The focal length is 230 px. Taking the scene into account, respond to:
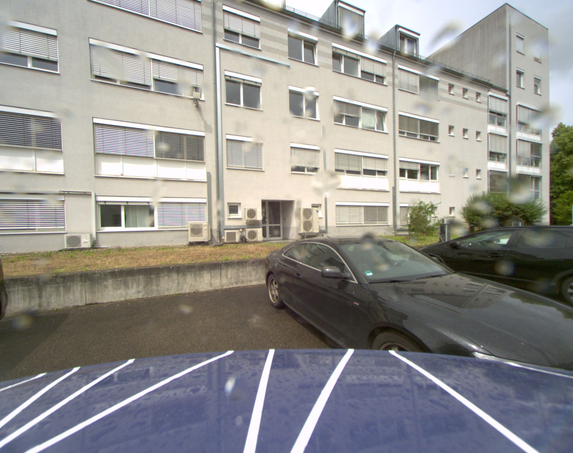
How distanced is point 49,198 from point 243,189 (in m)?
7.40

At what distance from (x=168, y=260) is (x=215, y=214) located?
4.37 metres

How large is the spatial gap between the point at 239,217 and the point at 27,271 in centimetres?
747

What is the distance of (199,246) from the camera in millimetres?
10451

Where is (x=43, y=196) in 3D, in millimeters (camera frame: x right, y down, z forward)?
(-8917, -1088, 8060)

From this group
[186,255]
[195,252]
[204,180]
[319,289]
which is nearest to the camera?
[319,289]

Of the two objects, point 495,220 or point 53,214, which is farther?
point 495,220

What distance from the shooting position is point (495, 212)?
13.1 m

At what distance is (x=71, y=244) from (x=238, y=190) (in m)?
6.86

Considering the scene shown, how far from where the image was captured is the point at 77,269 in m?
5.55

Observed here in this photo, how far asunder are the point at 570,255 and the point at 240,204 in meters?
10.1

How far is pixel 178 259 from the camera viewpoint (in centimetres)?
698

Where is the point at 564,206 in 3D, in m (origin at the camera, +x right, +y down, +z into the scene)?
(22.63, -1.60, 20.65)

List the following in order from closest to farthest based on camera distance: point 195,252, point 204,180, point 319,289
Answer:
point 319,289 → point 195,252 → point 204,180

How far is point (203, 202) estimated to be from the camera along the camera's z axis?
10.5m

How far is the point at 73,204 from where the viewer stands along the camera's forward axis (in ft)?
27.8

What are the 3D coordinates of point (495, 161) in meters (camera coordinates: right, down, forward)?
(17.84, -5.54, 21.47)

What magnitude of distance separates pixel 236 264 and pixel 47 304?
3.77 metres

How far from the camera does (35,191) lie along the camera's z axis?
7.95 meters

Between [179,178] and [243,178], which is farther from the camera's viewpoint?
[243,178]

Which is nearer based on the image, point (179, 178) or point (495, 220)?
point (179, 178)

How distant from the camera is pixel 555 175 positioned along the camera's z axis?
3018cm

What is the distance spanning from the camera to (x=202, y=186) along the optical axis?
34.6 ft
